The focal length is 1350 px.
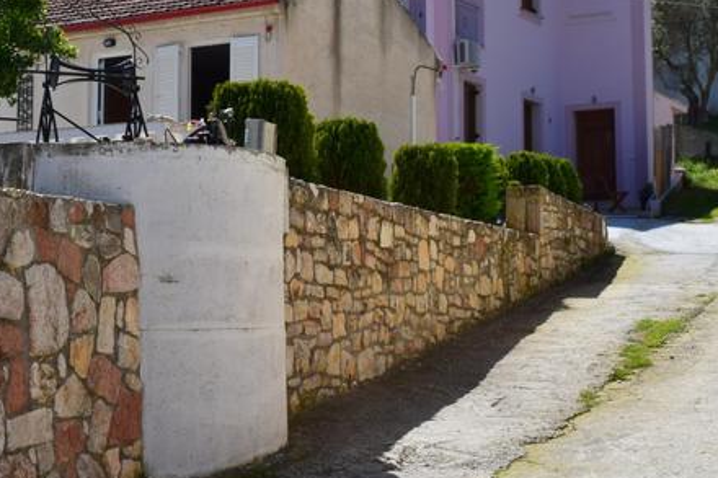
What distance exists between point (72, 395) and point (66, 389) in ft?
0.30

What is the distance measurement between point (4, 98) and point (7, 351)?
13.5m

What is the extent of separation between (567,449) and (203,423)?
2924 mm

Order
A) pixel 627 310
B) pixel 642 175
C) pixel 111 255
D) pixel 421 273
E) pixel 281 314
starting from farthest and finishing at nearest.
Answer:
1. pixel 642 175
2. pixel 627 310
3. pixel 421 273
4. pixel 281 314
5. pixel 111 255

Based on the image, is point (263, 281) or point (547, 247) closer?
point (263, 281)

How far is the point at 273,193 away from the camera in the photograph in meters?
10.1

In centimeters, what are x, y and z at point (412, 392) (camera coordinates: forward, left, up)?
(1257, -47, -139)

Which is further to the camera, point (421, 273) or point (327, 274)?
point (421, 273)

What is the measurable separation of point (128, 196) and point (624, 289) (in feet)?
36.7

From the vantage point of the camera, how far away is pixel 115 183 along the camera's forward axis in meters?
8.97

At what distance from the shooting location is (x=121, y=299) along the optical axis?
28.6 ft

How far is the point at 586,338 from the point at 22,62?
9.12 m

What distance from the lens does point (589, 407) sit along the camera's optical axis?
12.1 meters

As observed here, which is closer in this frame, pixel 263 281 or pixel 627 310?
pixel 263 281

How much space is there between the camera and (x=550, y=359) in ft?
46.8

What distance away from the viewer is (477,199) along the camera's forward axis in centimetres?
1839

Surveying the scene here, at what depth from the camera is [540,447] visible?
10.6m

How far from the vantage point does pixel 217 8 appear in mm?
20453

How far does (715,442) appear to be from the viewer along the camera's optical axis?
1055cm

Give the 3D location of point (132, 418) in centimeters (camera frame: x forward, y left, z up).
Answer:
(881, 147, -117)

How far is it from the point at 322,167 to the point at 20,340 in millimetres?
7671

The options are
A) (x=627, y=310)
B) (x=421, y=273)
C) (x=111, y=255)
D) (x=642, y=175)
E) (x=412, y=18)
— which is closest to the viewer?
(x=111, y=255)

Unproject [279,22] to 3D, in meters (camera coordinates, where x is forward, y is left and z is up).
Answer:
(20.16, 1.18, 3.25)
